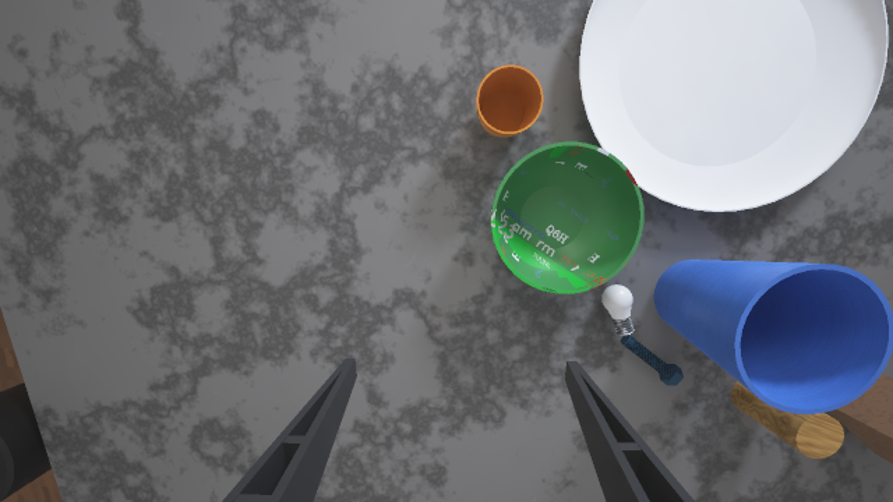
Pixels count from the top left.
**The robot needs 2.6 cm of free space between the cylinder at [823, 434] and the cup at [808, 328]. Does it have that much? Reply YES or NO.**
YES

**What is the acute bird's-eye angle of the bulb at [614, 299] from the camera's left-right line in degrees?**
About 74°

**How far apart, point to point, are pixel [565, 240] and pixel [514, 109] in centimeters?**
About 11.1 cm

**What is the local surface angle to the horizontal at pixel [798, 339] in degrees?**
About 83°

